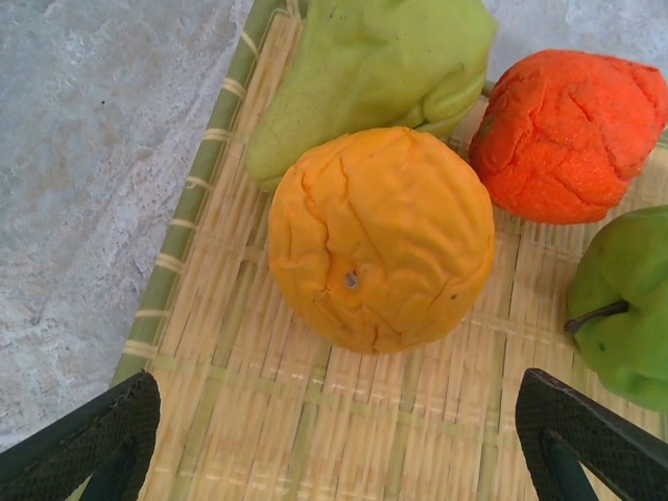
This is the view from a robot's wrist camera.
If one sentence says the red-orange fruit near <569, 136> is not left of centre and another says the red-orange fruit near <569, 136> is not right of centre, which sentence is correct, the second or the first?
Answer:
the first
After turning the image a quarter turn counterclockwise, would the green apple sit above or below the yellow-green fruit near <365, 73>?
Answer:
above
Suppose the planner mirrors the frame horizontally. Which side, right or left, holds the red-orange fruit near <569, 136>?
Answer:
left
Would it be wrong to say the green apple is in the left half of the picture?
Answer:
yes
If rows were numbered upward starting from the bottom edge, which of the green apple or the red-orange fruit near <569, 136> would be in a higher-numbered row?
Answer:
the red-orange fruit
